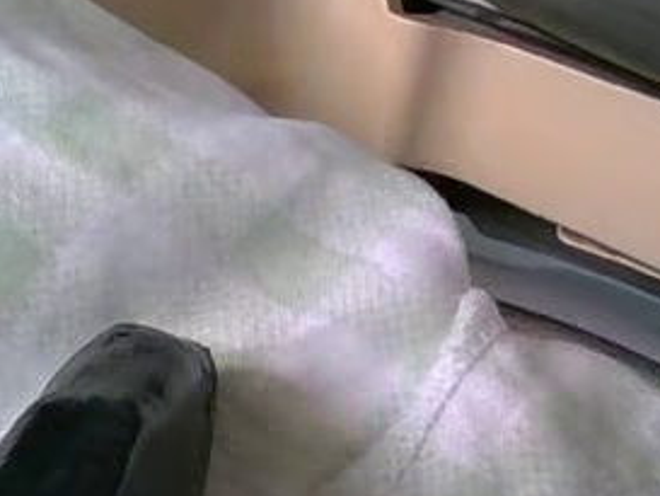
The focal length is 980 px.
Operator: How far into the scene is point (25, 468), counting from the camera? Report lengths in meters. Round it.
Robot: ~0.07 meters
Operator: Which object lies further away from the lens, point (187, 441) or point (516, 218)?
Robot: Point (516, 218)
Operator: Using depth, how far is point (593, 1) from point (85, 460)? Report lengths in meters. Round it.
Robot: ~0.36 meters
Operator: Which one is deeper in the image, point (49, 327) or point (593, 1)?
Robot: Point (593, 1)
